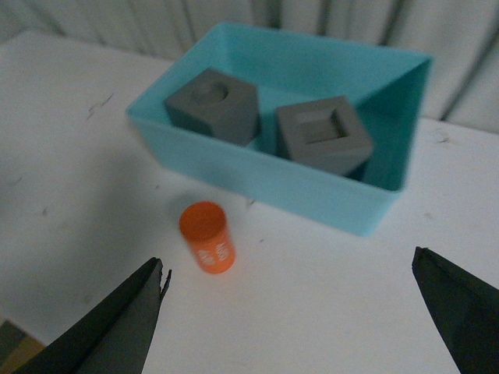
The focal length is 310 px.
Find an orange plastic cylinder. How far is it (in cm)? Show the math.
Pixel: (203, 221)
Opposite edges: (190, 247), (227, 228)
Apparent size = √((227 − 190)² + (247 − 228)²) = 42 px
True size ≈ 4.0 cm
Depth = focal length × true size / apparent size = 310 × 4.0 / 42 = 29.5 cm
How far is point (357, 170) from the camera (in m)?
0.367
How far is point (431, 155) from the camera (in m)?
0.425
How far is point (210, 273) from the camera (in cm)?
34.8
